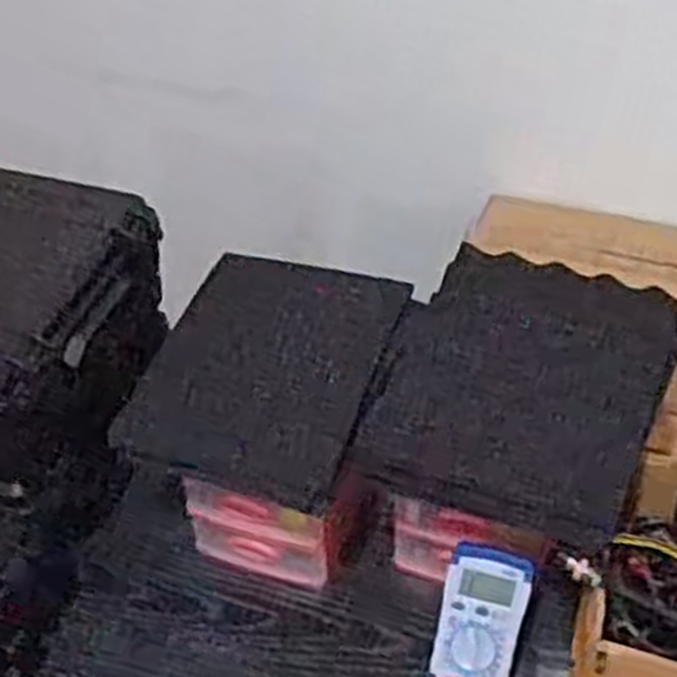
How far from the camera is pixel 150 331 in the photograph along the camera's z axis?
0.89m

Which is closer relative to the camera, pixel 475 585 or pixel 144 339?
pixel 475 585

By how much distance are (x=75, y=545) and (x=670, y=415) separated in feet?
2.17

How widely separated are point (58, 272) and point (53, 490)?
0.18 meters

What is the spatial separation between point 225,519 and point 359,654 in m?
0.16

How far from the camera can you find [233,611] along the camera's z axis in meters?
0.87

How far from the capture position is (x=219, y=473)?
895 millimetres

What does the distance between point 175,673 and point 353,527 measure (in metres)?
0.20

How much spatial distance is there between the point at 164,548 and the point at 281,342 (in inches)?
8.14

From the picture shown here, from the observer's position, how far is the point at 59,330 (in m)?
0.84

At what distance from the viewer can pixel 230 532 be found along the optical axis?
0.88m

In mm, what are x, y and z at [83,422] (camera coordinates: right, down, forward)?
(-213, 71, 858)

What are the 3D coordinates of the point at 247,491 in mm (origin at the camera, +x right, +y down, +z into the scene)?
(-80, 135, 895)

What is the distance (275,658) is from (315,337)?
0.28m

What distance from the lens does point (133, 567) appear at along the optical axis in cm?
86.0

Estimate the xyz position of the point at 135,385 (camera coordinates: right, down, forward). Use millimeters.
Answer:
(-173, 41, 880)

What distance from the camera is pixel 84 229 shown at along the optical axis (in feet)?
2.94

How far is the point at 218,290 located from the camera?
3.010ft

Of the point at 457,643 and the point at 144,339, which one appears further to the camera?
the point at 144,339

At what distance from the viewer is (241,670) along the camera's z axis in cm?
85.1
